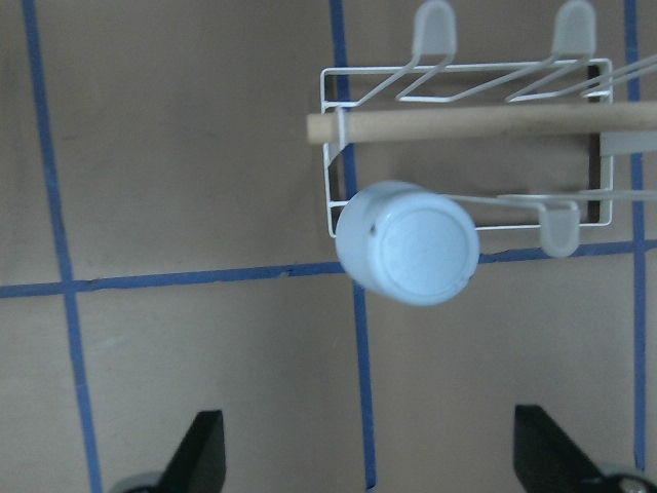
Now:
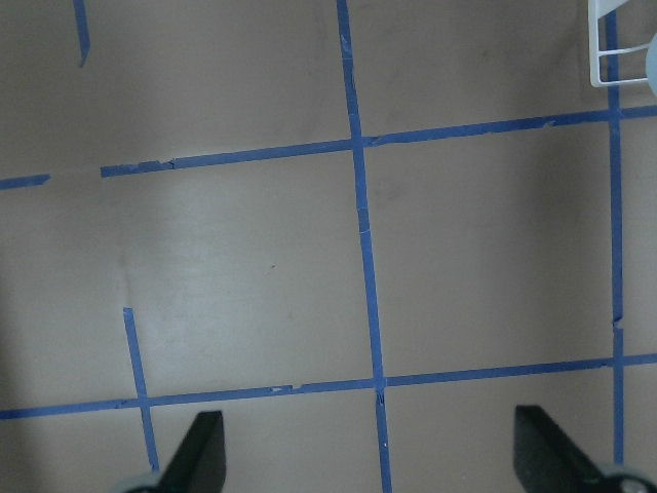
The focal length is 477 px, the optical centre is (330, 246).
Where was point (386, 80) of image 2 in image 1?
[100, 219]
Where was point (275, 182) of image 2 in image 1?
out of view
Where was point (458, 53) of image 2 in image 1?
[181, 194]
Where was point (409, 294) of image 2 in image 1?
[134, 455]
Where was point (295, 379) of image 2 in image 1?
out of view
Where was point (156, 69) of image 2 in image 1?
out of view
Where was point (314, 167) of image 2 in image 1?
[20, 312]
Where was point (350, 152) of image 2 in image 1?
[61, 296]
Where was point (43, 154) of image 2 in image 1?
out of view
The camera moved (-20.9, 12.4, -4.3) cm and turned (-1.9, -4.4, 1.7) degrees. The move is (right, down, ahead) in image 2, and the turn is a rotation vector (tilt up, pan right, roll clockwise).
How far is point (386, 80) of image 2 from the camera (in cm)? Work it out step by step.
Same point in image 1: (100, 219)
Lens distortion: small
Corrected for the turn = (100, 219) rotated by (1.9, 4.4, -1.7) degrees = (142, 210)
Parallax in x = 142 - 386 = -244 px
Pixels from centre = 142 - 330 = -188 px
Depth = (focal length * move right - pixels from centre * move ahead) / parallax = (477 * (-20.9) - (-188) * (-4.3)) / (-244) = (-9969.3 - 808.4) / (-244) = -10777.7 / (-244) = 44.2 cm
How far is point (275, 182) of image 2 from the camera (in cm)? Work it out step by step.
Same point in image 1: out of view, so can't triangulate
Depth by eye ~ 46.0 cm
